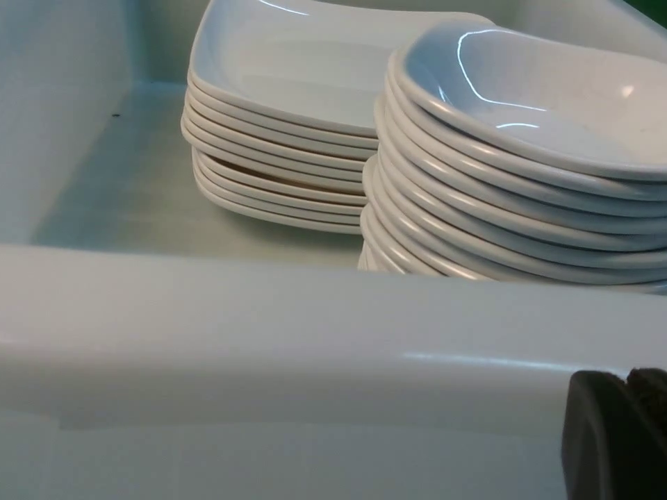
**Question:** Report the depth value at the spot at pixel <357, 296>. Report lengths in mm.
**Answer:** About 130 millimeters.

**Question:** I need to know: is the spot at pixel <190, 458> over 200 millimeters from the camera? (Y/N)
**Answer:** N.

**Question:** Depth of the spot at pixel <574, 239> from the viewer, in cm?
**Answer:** About 19.1 centimeters.

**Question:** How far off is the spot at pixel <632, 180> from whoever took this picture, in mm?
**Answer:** About 183 millimeters.

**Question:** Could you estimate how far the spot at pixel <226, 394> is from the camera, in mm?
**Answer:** About 119 millimeters.

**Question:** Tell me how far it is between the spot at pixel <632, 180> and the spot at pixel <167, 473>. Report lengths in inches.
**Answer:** About 5.9 inches.

